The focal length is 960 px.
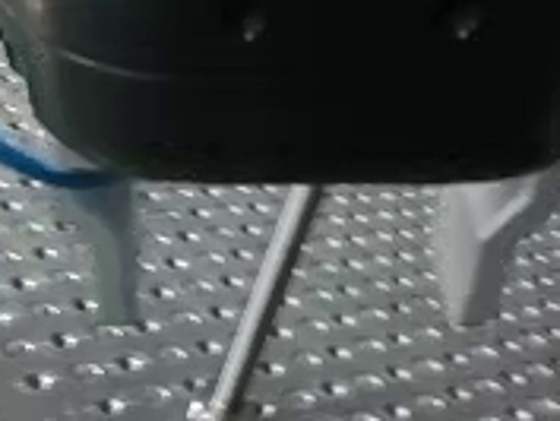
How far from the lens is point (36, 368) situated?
0.834 feet

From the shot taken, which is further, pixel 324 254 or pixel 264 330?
pixel 324 254

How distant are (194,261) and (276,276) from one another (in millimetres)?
97

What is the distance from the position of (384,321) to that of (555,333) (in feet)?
0.247

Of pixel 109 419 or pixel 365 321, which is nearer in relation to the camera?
pixel 109 419

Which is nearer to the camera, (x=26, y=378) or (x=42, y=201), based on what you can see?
(x=26, y=378)

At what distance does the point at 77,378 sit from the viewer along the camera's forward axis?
26.2 centimetres

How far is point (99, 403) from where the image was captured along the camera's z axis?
251mm

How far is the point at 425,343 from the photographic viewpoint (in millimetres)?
329

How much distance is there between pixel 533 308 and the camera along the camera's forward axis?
37.6 cm

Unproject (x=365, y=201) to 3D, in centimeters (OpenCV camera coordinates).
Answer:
(3.6, -0.4, 41.4)

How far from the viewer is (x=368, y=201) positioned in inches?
16.32

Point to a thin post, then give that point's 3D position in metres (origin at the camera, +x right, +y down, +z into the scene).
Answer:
(257, 314), at (-0.006, 0.026, 0.241)

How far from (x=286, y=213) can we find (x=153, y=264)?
0.325 feet

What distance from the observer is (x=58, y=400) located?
24.6 centimetres

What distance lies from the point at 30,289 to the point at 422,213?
194 millimetres

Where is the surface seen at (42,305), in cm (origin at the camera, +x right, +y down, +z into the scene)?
(-7.0, 2.8, 28.0)

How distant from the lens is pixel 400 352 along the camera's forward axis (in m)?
0.318
